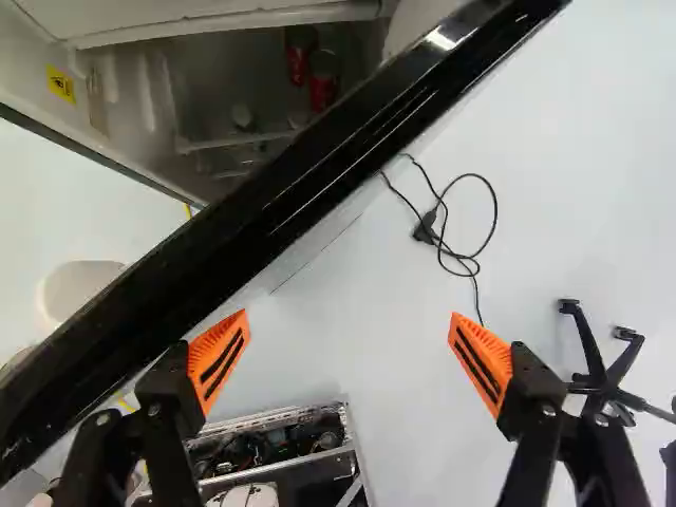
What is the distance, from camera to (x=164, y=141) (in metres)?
0.43

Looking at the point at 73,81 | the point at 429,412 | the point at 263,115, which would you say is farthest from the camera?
the point at 429,412

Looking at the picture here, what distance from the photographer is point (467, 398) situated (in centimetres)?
101.8

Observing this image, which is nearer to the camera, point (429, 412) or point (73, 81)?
point (73, 81)

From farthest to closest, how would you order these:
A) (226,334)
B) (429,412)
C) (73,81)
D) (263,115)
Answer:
(429,412) → (263,115) → (73,81) → (226,334)

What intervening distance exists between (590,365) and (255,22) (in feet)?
4.63

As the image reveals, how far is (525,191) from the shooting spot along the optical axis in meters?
1.04

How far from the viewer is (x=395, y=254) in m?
0.97

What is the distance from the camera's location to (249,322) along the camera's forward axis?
885mm

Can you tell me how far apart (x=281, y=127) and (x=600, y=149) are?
1.40m

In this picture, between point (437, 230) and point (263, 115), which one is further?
point (437, 230)

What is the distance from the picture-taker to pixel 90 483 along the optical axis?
0.08 meters

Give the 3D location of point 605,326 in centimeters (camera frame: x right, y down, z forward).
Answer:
(116.0, 28.3, 110.8)

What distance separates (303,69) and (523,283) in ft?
3.60

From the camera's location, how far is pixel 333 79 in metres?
0.44

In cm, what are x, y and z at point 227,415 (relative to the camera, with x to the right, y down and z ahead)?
(-41.6, 52.5, 86.7)

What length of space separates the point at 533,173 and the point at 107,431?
1.37 metres

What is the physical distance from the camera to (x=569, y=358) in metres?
1.08

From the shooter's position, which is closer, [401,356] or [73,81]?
[73,81]

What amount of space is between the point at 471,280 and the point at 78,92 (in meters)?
1.13

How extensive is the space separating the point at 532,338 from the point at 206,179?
131.2cm

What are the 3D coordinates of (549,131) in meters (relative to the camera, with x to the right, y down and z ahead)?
(0.860, -0.565, 1.056)

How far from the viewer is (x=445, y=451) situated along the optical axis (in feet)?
3.29
